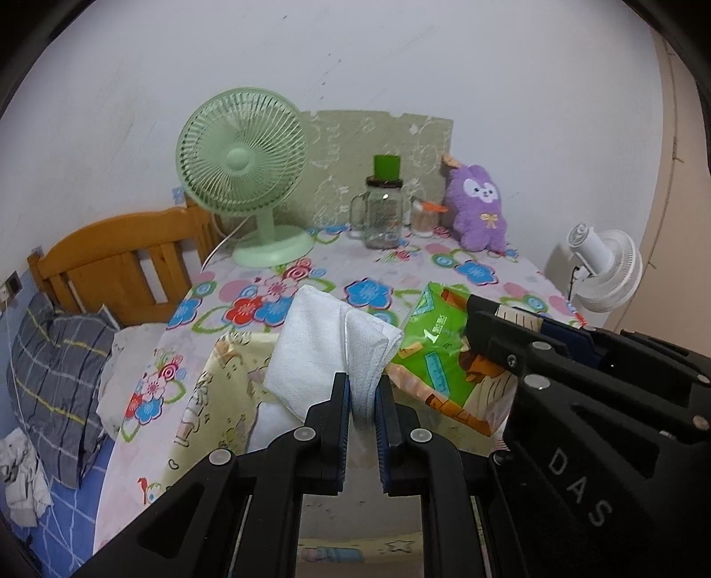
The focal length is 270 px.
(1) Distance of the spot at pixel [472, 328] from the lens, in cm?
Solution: 11.8 centimeters
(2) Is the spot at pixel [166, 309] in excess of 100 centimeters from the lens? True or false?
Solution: false
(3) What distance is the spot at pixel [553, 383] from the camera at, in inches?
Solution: 2.2 inches
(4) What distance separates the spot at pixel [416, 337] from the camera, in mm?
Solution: 135 millimeters
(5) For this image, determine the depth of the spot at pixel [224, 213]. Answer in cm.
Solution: 39.3 centimeters
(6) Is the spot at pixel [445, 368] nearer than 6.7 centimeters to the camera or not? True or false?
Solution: false
